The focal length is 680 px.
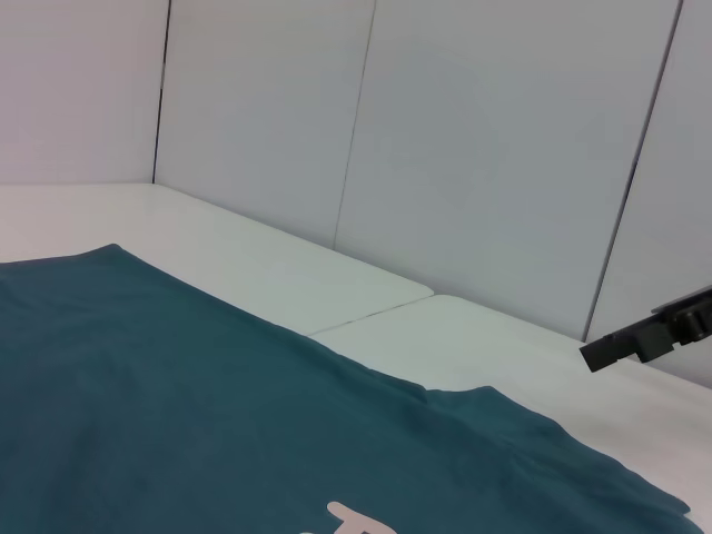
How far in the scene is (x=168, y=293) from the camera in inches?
26.38

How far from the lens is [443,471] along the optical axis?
0.456 m

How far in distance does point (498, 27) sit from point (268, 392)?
540 mm

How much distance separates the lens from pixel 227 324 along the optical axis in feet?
2.048

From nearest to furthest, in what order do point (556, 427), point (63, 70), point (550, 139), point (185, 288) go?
point (556, 427) → point (185, 288) → point (550, 139) → point (63, 70)

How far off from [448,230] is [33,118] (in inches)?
23.14

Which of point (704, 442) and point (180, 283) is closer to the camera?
point (704, 442)

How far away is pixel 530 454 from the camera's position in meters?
0.486

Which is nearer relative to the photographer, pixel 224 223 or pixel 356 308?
pixel 356 308

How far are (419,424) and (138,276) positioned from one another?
1.142 feet

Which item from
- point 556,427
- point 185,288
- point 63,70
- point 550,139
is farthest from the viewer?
point 63,70

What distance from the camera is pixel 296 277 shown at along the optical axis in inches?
32.00

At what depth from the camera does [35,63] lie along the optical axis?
920mm

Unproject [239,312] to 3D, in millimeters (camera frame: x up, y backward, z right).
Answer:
(-40, -653, -105)

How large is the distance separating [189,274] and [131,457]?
363mm

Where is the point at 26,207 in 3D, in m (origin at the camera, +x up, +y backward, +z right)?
(0.081, -0.869, -0.409)

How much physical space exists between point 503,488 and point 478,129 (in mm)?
511

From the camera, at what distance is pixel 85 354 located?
0.522 m

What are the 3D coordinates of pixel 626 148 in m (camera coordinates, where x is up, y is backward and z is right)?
(0.136, -0.757, 0.308)

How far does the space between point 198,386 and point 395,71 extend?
0.546 metres

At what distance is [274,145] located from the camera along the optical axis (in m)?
1.006

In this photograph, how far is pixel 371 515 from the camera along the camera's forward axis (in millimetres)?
397

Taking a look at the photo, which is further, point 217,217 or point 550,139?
point 217,217
